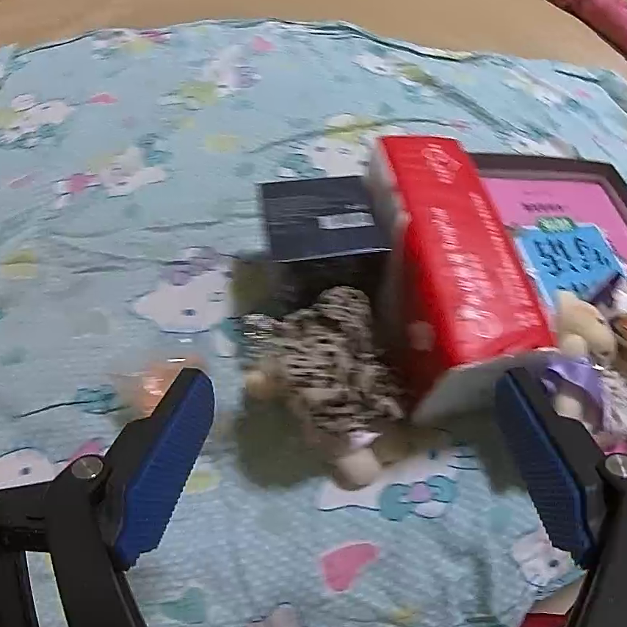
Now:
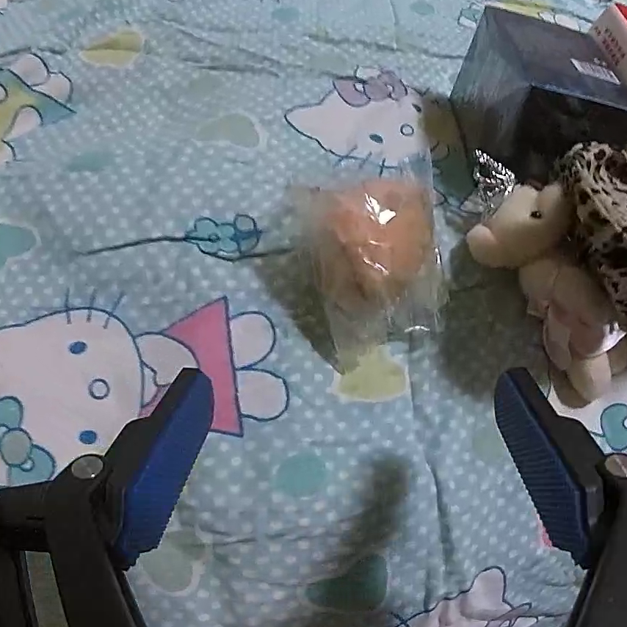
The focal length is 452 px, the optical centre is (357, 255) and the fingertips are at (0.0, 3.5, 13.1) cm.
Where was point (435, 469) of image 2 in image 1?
[230, 535]
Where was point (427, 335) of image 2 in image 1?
[226, 450]
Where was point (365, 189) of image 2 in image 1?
[154, 368]
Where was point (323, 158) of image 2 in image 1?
[152, 336]
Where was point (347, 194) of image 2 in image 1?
[145, 374]
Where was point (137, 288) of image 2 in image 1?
[52, 435]
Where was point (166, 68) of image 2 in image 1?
[54, 276]
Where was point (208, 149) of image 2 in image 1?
[81, 341]
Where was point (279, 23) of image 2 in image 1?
[128, 221]
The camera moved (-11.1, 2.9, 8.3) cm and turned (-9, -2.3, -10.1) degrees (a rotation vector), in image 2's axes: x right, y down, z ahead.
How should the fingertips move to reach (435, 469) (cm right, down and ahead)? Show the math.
Match in image 1: (230, 535)
Lens distortion: too large to triangulate
Estimated depth ≈ 14.8 cm
Right of the camera ≈ 2.8 cm
Down from the camera ≈ 7.7 cm
Offset = (right, down, depth) - fingertips = (2.8, 7.7, 14.8) - (0.0, 3.5, 13.1) = (2.8, 4.2, 1.7) cm
Between the fingers? no
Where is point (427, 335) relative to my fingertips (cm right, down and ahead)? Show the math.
Match in image 1: (226, 450)
Lens distortion: too large to triangulate
Estimated depth ≈ 17.7 cm
Right of the camera = (x - centre x) × depth / focal length = (427 - 357) × 17.7 / 452 = 2.7 cm
Down from the camera = (y - centre y) × depth / focal length = (335 - 255) × 17.7 / 452 = 3.1 cm
Offset = (right, down, depth) - fingertips = (2.7, 3.1, 17.7) - (0.0, 3.5, 13.1) = (2.7, -0.4, 4.6) cm
Between the fingers? no
